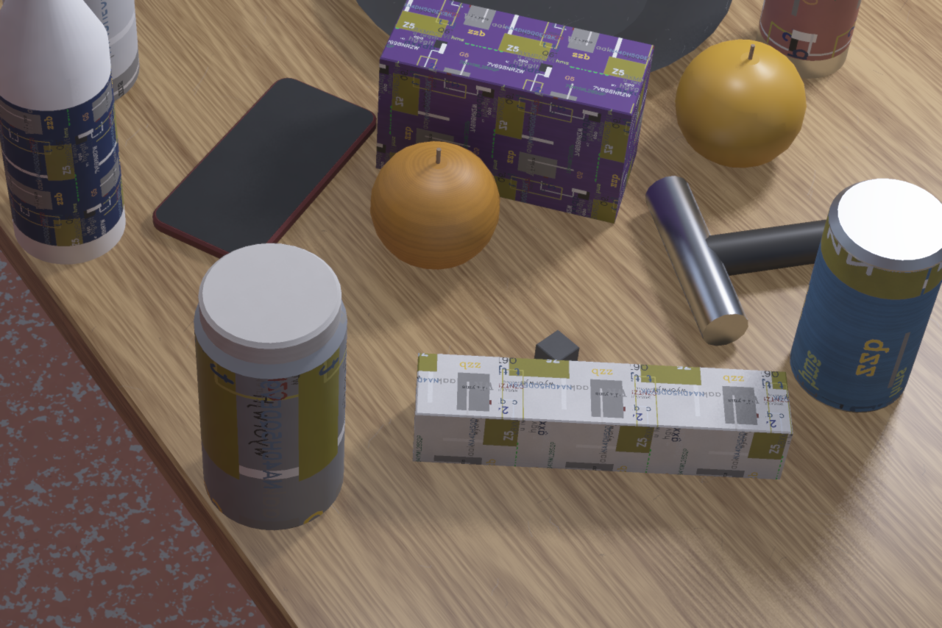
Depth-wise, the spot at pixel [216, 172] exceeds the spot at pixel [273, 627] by 17 centimetres.
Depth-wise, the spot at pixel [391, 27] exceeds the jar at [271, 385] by 33 centimetres.
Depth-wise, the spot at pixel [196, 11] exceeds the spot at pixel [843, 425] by 20 centimetres.
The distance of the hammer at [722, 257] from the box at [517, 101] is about 15 centimetres.
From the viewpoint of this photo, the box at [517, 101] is 115 centimetres away.
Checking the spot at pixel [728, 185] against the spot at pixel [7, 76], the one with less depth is the spot at pixel [7, 76].
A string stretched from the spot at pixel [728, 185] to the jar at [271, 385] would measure 39 centimetres.
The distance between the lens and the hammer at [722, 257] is 116 centimetres.
